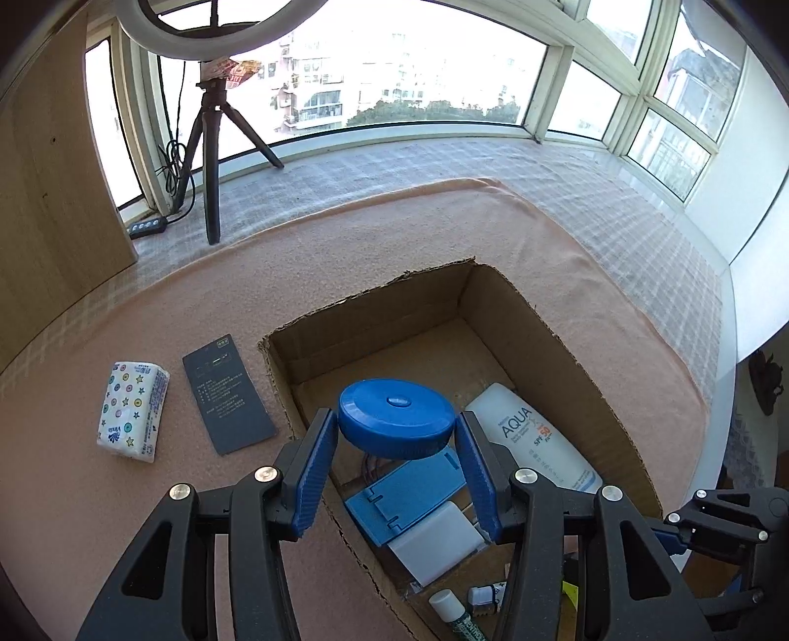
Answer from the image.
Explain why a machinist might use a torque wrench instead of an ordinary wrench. A torque wrench lets them tighten a bolt to a specific torque, which helps avoid over- or under-tightening.
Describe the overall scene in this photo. A black two-fingered gripper holds a round blue object over an open cardboard box containing a sunscreen bottle and other small items. The box sits on a pinkish cloth beside a patterned packet and a dark card. Behind it are wide windows and a tripod with a ring light, with buildings and trees outside.
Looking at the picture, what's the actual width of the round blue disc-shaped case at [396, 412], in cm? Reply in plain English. The width of the round blue disc-shaped case at [396, 412] is 4.6cm.
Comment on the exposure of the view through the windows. The view outside is overexposed, with much of it washed out to white.
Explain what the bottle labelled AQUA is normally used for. Its SPF 50 label suggests it is sunscreen, used to protect skin from the sun.
